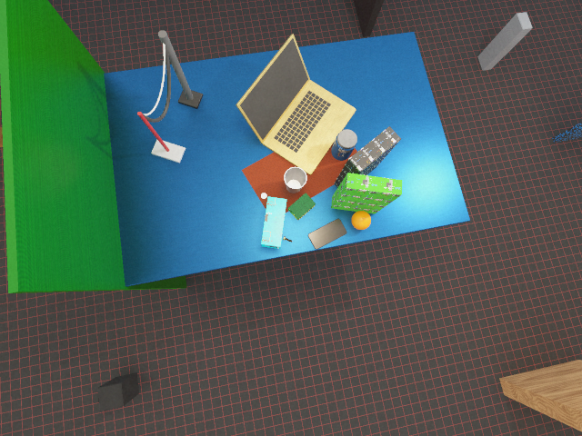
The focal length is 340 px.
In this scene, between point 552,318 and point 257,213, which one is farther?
point 552,318

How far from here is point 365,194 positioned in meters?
1.11

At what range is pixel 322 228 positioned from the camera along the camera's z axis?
1.31 meters

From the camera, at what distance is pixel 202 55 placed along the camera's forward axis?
245.4 centimetres

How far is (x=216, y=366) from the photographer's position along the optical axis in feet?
6.72

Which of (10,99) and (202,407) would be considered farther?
(202,407)

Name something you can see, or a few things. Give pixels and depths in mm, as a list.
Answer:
- box [366, 193]: 1087 mm
- phone [326, 233]: 1310 mm
- jar [344, 144]: 1255 mm

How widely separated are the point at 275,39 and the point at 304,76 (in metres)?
1.35

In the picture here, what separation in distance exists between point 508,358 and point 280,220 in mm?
1902

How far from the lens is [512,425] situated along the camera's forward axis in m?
2.07

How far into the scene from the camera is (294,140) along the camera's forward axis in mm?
1375

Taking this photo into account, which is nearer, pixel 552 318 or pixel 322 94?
pixel 322 94

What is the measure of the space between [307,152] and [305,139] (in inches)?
2.18

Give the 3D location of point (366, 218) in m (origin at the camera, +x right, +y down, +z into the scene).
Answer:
(0.285, 0.002, 1.270)

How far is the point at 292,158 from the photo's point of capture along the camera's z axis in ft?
4.46

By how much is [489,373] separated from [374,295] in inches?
33.82

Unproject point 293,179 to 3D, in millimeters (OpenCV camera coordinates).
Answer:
(9, -154, 1348)

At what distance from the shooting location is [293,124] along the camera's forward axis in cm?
138.8
